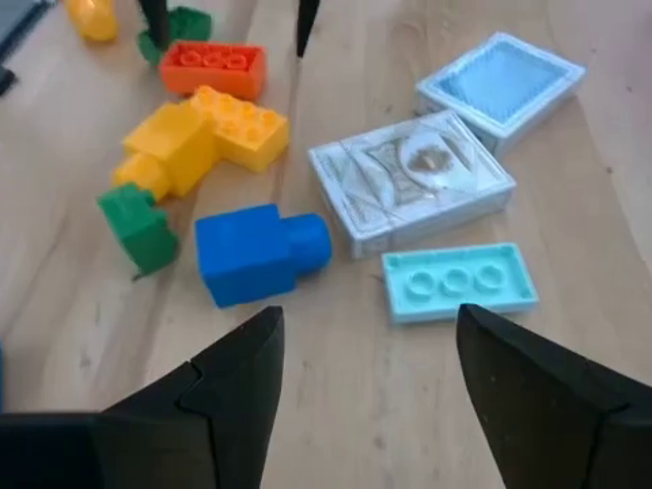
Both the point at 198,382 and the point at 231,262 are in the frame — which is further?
the point at 231,262

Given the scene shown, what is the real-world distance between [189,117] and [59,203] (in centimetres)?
9.1

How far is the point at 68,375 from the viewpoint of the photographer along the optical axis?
0.633 feet

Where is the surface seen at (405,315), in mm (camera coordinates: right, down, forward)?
(35, 31, 192)

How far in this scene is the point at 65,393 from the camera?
18.8 cm

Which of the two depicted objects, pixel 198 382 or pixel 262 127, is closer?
pixel 198 382

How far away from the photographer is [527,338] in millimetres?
83

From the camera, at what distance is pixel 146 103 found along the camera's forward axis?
0.984 ft

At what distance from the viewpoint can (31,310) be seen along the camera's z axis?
212 millimetres

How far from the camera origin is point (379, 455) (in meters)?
0.170

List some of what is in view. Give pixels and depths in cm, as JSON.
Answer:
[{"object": "white card", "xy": [413, 171], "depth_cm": 22.9}, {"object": "flat light-blue brick", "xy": [454, 283], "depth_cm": 20.2}, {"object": "blue card", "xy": [503, 82], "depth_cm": 27.0}]

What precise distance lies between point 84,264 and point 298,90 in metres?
0.175

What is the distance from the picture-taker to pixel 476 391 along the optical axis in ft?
0.307

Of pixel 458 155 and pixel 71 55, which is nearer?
pixel 458 155

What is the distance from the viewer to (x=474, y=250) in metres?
0.205

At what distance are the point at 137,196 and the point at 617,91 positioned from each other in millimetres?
306

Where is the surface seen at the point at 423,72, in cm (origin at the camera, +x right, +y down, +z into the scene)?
(6.8, -12.1, 30.9)

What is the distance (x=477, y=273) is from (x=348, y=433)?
3.54 inches
